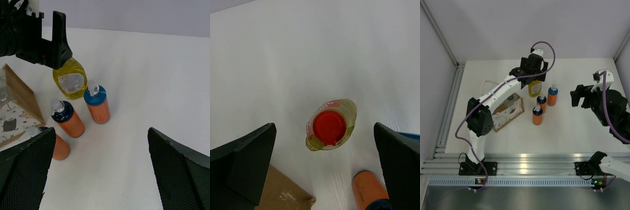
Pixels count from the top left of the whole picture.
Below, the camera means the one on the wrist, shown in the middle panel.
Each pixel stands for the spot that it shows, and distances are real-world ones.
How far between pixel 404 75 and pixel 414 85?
2.9cm

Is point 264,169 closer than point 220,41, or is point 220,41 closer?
point 264,169

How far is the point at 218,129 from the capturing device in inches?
14.40

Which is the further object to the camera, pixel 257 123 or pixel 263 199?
pixel 257 123

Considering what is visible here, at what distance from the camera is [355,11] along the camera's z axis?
14.08 inches

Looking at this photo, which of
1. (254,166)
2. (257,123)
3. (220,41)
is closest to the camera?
(254,166)

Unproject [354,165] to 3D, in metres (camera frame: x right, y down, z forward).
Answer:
(0.077, 0.118, 0.326)

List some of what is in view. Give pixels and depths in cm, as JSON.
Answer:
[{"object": "red cap", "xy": [329, 126], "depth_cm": 13.7}]

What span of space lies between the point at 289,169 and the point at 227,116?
0.171m

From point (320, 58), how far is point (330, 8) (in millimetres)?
113

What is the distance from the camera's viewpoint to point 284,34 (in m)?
0.371

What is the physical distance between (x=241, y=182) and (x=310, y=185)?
0.876 feet

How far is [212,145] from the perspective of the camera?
14.31 inches

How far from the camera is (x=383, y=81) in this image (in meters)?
0.336

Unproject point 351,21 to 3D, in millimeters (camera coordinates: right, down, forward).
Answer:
(77, -177, 357)

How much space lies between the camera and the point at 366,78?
0.341 m

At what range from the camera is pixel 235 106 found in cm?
36.7

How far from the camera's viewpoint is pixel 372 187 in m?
0.243
